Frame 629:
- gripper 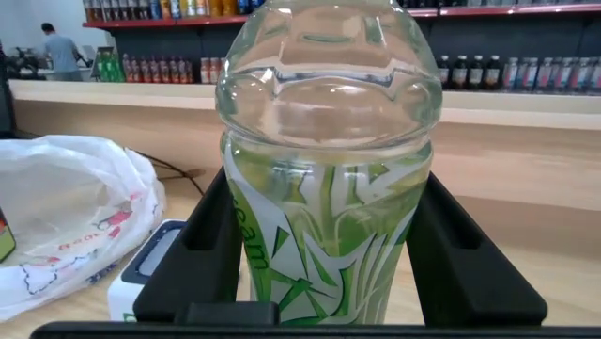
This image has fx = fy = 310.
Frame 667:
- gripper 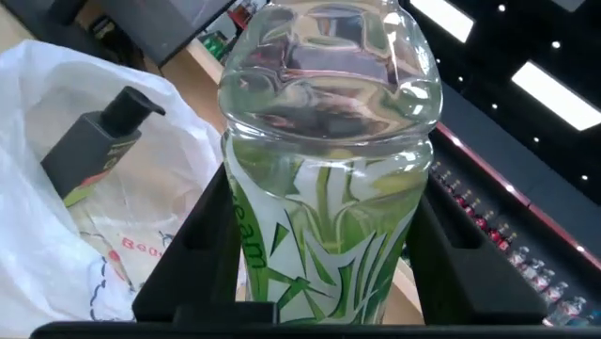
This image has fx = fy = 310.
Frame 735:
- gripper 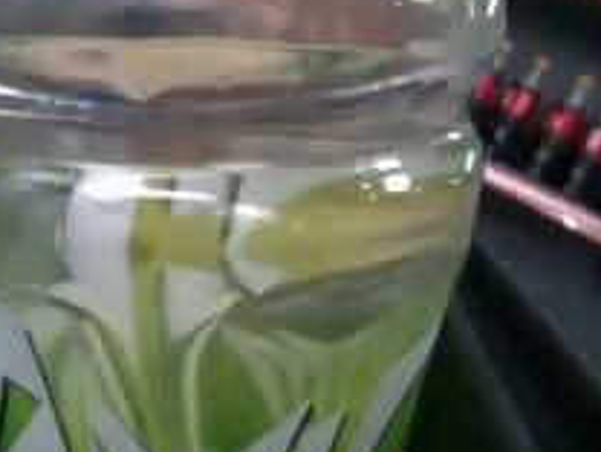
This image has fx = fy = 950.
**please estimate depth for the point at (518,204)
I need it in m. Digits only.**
1.965

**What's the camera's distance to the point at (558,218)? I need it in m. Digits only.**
1.901

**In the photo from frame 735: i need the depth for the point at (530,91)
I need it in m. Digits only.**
1.934

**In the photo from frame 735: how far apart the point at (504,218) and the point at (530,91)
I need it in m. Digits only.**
0.257

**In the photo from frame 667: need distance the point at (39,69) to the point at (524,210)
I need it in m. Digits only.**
2.130

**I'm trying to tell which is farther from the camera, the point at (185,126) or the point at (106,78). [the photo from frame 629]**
point at (106,78)

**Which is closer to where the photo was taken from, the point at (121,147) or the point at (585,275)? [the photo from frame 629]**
point at (585,275)

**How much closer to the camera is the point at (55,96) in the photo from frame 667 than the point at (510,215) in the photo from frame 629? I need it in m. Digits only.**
0.199

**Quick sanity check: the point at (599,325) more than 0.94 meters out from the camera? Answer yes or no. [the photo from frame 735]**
Yes.

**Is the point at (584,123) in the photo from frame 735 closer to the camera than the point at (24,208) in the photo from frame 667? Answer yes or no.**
No.

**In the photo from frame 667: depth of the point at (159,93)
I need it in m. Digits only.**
0.323

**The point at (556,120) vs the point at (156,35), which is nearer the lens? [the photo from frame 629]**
point at (556,120)

